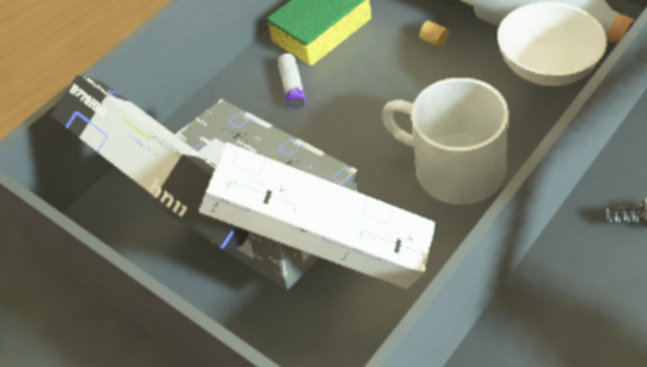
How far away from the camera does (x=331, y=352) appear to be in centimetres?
78.4

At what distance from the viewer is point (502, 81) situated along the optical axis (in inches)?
37.04

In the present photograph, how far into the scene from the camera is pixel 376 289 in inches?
32.03

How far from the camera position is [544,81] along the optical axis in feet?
2.768

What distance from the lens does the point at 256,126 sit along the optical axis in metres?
0.834

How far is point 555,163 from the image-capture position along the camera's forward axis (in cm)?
76.7

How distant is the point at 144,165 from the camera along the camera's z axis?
2.492 feet
